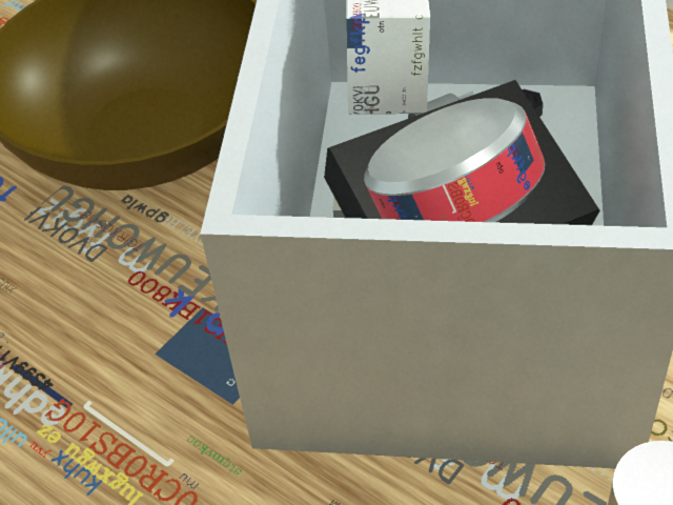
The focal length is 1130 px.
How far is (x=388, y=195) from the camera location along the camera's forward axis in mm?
534

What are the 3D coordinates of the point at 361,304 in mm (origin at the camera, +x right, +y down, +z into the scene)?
(11, 23, 493)

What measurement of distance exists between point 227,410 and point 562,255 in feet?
0.766

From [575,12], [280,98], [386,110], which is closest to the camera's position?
[280,98]

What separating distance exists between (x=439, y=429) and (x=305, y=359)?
8.3cm

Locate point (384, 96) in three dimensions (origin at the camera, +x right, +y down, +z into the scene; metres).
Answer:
(0.026, -0.085, 0.618)

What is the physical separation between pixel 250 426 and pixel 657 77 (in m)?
0.262

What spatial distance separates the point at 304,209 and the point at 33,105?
0.699 ft

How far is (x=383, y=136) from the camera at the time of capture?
61.3 centimetres

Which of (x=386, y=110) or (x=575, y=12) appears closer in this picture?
(x=386, y=110)

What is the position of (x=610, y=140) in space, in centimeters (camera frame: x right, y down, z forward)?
(15.9, -6.5, 65.7)

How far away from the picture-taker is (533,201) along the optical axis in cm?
60.1

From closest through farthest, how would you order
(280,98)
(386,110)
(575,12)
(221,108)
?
(280,98) < (386,110) < (575,12) < (221,108)

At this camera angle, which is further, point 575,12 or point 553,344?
point 575,12

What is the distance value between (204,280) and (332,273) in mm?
211

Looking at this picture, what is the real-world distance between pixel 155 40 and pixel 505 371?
0.399 meters

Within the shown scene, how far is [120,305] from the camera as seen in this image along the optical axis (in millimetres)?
666

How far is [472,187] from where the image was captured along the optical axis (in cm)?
51.9

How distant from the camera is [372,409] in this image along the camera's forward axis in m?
0.556

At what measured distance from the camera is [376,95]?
61.8 cm

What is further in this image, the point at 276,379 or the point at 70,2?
the point at 70,2

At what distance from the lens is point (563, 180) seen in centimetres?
60.8

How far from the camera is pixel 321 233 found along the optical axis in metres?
0.463
